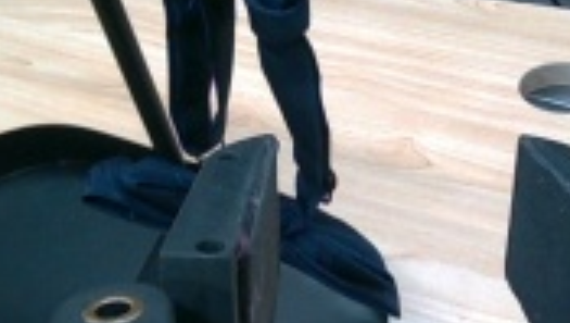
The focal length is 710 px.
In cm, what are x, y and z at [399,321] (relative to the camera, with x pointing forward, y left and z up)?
(30.6, -5.0, -7.0)

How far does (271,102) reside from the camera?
17.55 inches

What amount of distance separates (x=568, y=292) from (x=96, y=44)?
510 mm

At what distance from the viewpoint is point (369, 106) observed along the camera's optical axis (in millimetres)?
425

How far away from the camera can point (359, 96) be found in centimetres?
43.4

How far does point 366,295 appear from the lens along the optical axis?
24.9 centimetres

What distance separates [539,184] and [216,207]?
1.69 inches

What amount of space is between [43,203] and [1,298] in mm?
65

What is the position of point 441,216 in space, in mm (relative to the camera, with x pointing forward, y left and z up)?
(346, -78, -27)

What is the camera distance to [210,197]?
0.287 feet

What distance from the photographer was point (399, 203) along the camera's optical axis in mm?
360

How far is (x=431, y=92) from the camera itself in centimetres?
42.2

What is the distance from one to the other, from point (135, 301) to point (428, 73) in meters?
0.386

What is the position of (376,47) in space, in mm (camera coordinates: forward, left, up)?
(469, -62, 76)

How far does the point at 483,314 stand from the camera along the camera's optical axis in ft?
0.983

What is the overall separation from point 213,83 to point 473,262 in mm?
165

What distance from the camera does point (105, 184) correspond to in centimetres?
23.0
